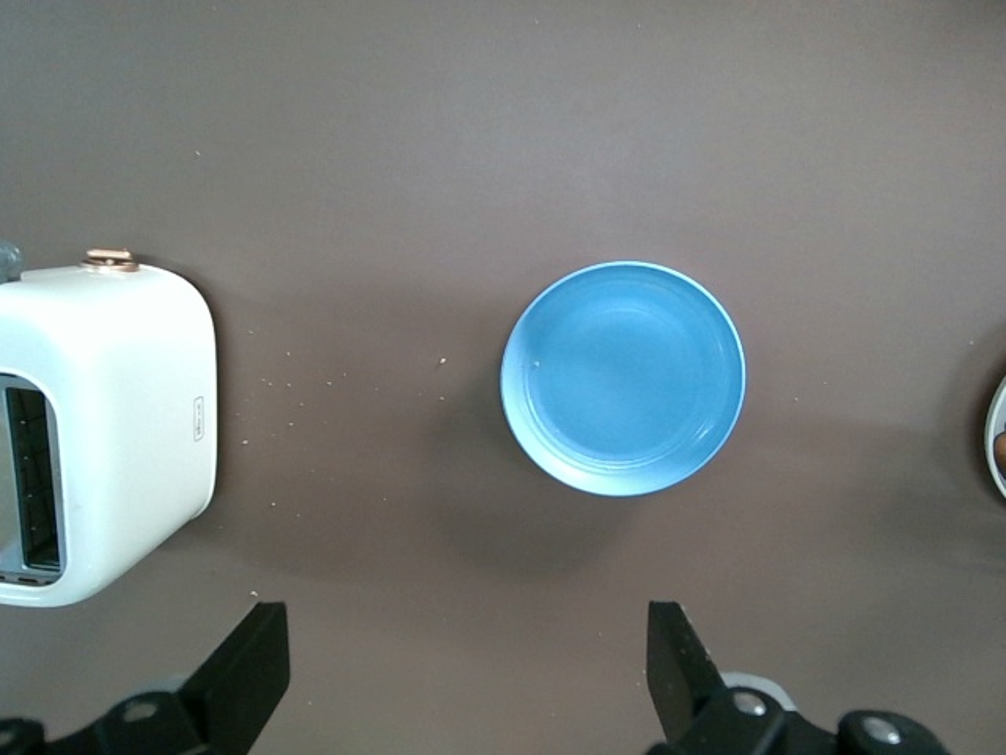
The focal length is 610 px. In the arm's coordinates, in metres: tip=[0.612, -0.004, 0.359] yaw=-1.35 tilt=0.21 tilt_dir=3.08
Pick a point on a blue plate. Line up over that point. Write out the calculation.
Blue plate: pixel (623, 373)
Where the gripper would land: (519, 338)
Error right in the picture ≈ 0.086 m
Error up in the picture ≈ -0.035 m
Picture right, in the arm's axes = (cos(yaw), sin(yaw)) = (cos(-1.35), sin(-1.35)) = (0.219, -0.976)
Picture up, in the arm's axes = (-sin(yaw), cos(yaw)) = (0.976, 0.219)
Move = error right × picture right + error up × picture up = 0.086 × (0.219, -0.976) + (-0.035) × (0.976, 0.219) = (-0.015, -0.092) m
Goal = tip + move = (0.612, -0.004) + (-0.015, -0.092) = (0.597, -0.096) m
Distance to move = √((-0.015)² + (-0.092)²) = 0.093 m
Lined up before moving (within 0.02 m)? 0.093 ≥ 0.02, so no
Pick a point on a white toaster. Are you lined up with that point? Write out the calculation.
White toaster: pixel (106, 338)
Where the gripper would land: (519, 338)
Error right in the picture ≈ -0.261 m
Error up in the picture ≈ 0.030 m
Picture right, in the arm's axes = (cos(yaw), sin(yaw)) = (cos(-1.35), sin(-1.35)) = (0.219, -0.976)
Picture up, in the arm's axes = (-sin(yaw), cos(yaw)) = (0.976, 0.219)
Move = error right × picture right + error up × picture up = -0.261 × (0.219, -0.976) + 0.030 × (0.976, 0.219) = (-0.028, 0.261) m
Goal = tip + move = (0.612, -0.004) + (-0.028, 0.261) = (0.584, 0.257) m
Distance to move = √((-0.028)² + 0.261²) = 0.262 m
Lined up (within 0.02 m)? 0.262 ≥ 0.02, so no
